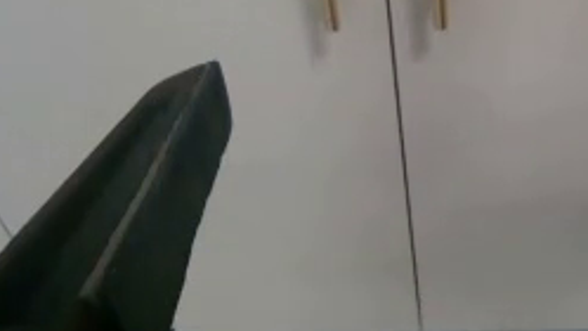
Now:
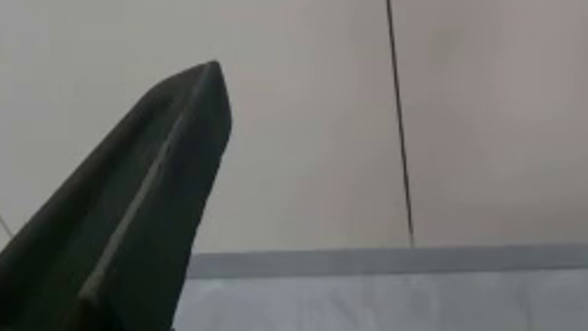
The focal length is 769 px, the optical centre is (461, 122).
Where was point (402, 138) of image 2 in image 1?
[413, 250]
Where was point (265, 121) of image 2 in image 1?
[295, 239]
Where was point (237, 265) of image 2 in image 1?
out of view
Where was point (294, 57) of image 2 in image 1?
[321, 192]
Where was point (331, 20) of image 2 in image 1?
[354, 164]
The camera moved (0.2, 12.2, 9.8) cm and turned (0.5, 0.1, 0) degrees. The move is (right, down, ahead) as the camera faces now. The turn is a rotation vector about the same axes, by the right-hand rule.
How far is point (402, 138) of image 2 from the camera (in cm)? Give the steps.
Same point in image 1: (413, 250)
Lens distortion: small
With the camera's turn undone = (413, 250) rotated by (-0.5, -0.1, 0) degrees = (412, 257)
Parallax in y = 257 - 138 = 119 px
Pixels from centre = 257 - 122 = 135 px
Depth = (focal length * move down - pixels from centre * move ahead) / parallax = (769 * 12.2 - 135 * 9.8) / 119 = (9381.8 - 1323) / 119 = 8058.8 / 119 = 67.7 cm
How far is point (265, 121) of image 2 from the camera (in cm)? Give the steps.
Same point in image 1: (295, 239)
Lens distortion: small
With the camera's turn undone = (295, 239) rotated by (-0.5, -0.1, 0) degrees = (293, 246)
Parallax in y = 246 - 121 = 125 px
Pixels from centre = 246 - 122 = 124 px
Depth = (focal length * move down - pixels from centre * move ahead) / parallax = (769 * 12.2 - 124 * 9.8) / 125 = (9381.8 - 1215.2) / 125 = 8166.6 / 125 = 65.3 cm
